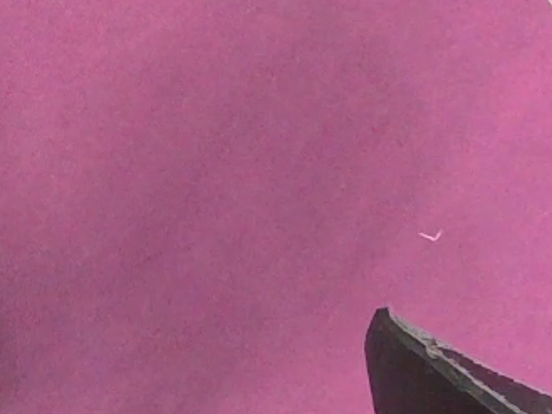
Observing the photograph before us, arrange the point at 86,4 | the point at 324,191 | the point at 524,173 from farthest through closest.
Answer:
the point at 524,173
the point at 324,191
the point at 86,4

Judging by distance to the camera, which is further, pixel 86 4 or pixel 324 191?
pixel 324 191

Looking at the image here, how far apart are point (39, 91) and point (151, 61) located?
0.025 m

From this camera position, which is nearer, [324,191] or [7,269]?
[7,269]

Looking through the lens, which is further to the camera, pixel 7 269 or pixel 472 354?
pixel 472 354

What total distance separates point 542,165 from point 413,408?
4.12 inches

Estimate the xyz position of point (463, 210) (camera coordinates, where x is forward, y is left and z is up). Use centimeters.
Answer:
(19.7, -4.8, -0.1)

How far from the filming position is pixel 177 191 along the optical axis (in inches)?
6.32

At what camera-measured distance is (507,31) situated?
19.4cm

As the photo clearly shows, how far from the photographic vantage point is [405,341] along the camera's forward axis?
0.426 ft

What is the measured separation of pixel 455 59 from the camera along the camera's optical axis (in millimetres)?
188

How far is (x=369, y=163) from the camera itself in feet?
0.597

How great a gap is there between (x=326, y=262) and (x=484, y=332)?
5.6 cm

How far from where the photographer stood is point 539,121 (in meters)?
0.203

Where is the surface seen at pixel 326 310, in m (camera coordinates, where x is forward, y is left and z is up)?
(0.183, -0.012, -0.026)

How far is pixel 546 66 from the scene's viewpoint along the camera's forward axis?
0.660ft

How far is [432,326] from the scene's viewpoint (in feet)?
0.652

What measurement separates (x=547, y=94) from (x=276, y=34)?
0.263ft

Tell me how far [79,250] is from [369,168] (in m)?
0.073

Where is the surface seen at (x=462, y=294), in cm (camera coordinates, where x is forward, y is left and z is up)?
(20.1, -4.9, -2.4)

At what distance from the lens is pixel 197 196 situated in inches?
6.41

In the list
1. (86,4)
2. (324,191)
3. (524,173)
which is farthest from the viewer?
(524,173)
